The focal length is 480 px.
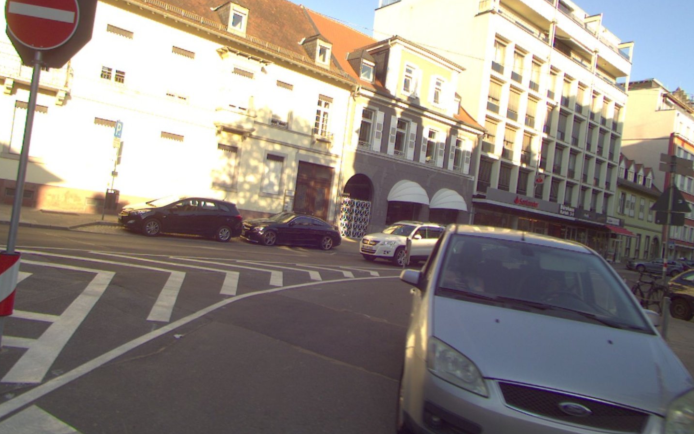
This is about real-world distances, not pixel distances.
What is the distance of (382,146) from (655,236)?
4550 cm

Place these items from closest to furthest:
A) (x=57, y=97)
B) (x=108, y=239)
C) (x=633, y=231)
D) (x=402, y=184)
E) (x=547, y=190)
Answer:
(x=108, y=239) < (x=57, y=97) < (x=402, y=184) < (x=547, y=190) < (x=633, y=231)

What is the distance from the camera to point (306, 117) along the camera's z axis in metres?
24.7

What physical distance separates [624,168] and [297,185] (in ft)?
143

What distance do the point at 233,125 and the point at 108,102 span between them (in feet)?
17.3

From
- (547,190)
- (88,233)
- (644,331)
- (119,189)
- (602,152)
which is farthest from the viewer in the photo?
(602,152)

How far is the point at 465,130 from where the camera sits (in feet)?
110

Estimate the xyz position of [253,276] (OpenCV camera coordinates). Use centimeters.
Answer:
(-199, 122, 1003)

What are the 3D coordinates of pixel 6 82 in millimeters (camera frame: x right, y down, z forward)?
(-11707, -4432, 15420)

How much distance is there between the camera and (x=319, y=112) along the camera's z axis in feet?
92.5

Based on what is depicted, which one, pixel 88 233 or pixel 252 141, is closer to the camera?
pixel 88 233

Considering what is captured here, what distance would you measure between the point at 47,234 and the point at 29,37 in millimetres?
10323

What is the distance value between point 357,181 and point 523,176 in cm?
1807

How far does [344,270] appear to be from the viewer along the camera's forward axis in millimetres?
13624

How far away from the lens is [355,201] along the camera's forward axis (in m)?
27.8

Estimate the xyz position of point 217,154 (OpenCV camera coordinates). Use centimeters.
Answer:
(-604, -278, 2167)

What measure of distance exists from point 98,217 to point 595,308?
17.8 m

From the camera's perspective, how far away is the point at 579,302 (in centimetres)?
386

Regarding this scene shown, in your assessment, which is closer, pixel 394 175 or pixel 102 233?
pixel 102 233

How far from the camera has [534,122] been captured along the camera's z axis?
40.0 meters

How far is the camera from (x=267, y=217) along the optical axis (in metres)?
23.6

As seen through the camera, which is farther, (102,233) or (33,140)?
(33,140)

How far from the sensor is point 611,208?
50.6m
